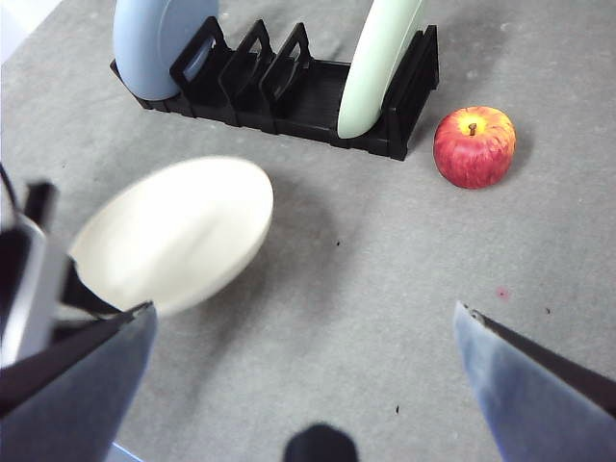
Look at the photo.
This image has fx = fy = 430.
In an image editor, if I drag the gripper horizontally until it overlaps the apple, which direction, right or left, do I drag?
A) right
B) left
A) right

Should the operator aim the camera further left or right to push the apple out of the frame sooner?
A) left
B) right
A) left

